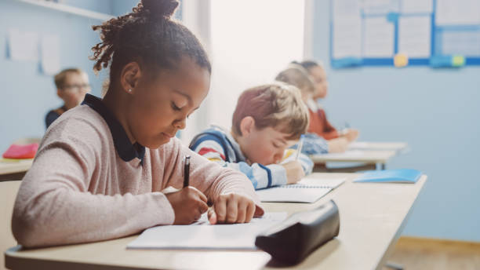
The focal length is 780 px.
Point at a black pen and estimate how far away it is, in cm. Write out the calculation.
Pixel: (187, 172)
Edge pixels: (186, 187), (187, 155)
Apparent size = sqrt((187 - 186)^2 + (187 - 155)^2) = 32 px
Real size ≈ 5.4 cm
Distance = focal length * real size / apparent size = 780 * 5.4 / 32 = 131.6 cm
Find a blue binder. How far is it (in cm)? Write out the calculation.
Pixel: (390, 176)
Edge pixels: (354, 180), (421, 174)
Apparent size = sqrt((421 - 354)^2 + (180 - 174)^2) = 67 px
Real size ≈ 17.2 cm
Distance = focal length * real size / apparent size = 780 * 17.2 / 67 = 200.2 cm
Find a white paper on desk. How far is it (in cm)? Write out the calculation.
Pixel: (205, 234)
Edge pixels: (127, 245), (285, 217)
Apparent size = sqrt((285 - 127)^2 + (245 - 217)^2) = 160 px
Real size ≈ 26.2 cm
Distance = focal length * real size / apparent size = 780 * 26.2 / 160 = 127.7 cm
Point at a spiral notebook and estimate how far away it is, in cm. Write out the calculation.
Pixel: (300, 191)
Edge pixels: (260, 197), (344, 180)
Apparent size = sqrt((344 - 260)^2 + (197 - 180)^2) = 86 px
Real size ≈ 19.9 cm
Distance = focal length * real size / apparent size = 780 * 19.9 / 86 = 180.5 cm
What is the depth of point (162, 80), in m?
1.445
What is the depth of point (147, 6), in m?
1.520
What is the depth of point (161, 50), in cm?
146.0
